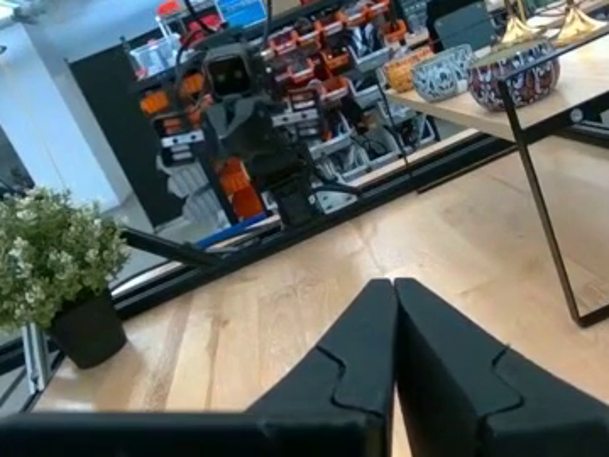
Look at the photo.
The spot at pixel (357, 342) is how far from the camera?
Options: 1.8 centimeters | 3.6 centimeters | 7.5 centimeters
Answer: 7.5 centimeters
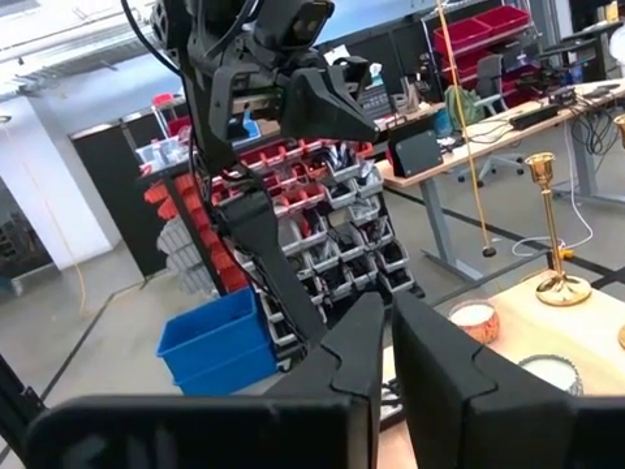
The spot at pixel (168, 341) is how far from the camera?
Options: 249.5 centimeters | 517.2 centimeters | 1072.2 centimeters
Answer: 249.5 centimeters
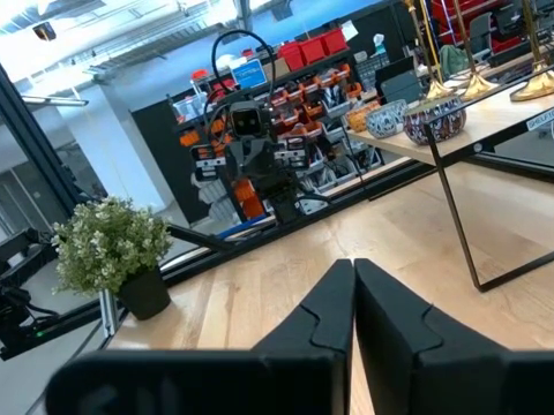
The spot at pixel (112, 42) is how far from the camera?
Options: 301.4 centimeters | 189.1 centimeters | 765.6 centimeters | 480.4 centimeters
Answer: 480.4 centimeters
